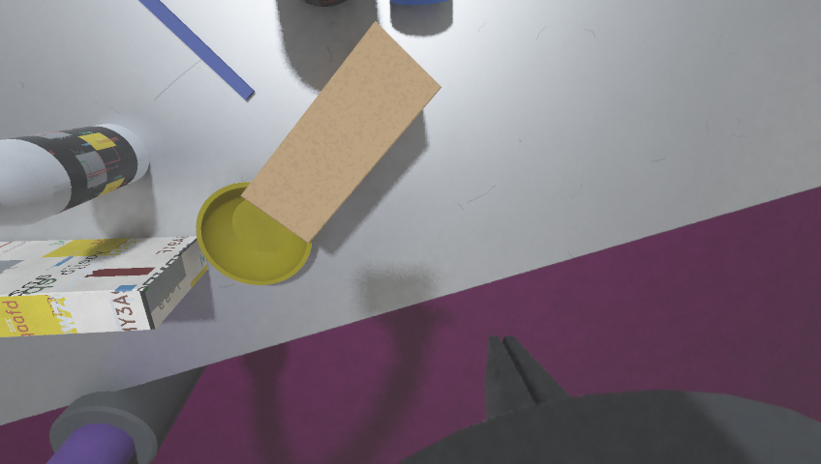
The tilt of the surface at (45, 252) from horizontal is 90°.
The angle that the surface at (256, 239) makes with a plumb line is 90°.
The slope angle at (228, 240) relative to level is 49°.
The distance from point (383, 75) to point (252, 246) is 18.9 cm.
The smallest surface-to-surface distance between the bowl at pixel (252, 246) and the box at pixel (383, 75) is 0.5 cm.
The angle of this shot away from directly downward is 22°.
